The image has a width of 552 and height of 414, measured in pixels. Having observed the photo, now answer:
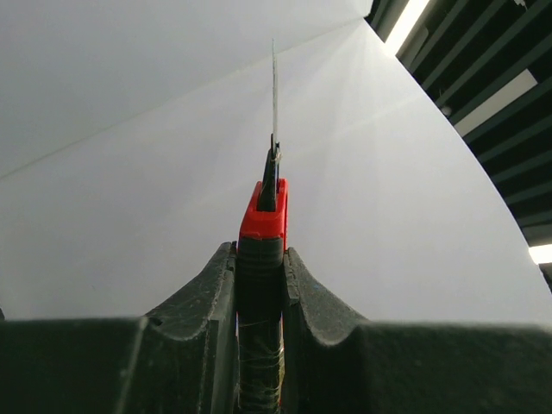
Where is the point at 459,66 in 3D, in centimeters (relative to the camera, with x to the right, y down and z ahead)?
(112.1, -85.8, 230.1)

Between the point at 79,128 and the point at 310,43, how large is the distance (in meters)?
0.54

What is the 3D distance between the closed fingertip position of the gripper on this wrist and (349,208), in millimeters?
638

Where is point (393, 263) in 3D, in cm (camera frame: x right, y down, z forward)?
(23.3, 11.2, 74.5)

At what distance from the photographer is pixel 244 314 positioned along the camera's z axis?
118mm

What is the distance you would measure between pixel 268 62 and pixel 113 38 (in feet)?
1.22

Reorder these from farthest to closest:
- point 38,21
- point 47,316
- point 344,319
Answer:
point 47,316
point 38,21
point 344,319

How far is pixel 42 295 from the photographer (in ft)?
2.31

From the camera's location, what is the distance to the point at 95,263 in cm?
72.6

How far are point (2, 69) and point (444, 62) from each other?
243.2cm

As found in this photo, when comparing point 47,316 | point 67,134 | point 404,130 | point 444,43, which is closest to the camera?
point 47,316

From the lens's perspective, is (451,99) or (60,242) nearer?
(60,242)

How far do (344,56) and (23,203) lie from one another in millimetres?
762

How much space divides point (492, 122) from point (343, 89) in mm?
1824

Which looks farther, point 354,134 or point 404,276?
point 354,134

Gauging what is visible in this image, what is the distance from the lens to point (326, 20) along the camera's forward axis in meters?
0.87

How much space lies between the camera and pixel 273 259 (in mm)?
121

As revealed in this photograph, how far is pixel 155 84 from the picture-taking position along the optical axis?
29.88 inches

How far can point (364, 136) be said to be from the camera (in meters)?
0.81

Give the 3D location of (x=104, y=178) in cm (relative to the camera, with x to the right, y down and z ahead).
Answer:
(-36.0, -5.9, 77.0)

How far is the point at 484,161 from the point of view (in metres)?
2.47

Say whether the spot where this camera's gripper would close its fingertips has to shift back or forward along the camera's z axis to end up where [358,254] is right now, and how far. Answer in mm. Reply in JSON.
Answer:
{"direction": "forward", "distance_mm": 597}

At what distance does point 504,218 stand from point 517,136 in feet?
5.59

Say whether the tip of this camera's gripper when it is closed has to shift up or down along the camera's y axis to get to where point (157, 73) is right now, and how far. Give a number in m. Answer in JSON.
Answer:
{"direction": "up", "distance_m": 0.284}

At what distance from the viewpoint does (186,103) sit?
0.83 metres

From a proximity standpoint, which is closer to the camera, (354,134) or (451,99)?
(354,134)

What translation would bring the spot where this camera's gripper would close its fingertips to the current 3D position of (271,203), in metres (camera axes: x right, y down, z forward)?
(0.005, -0.020, -0.020)
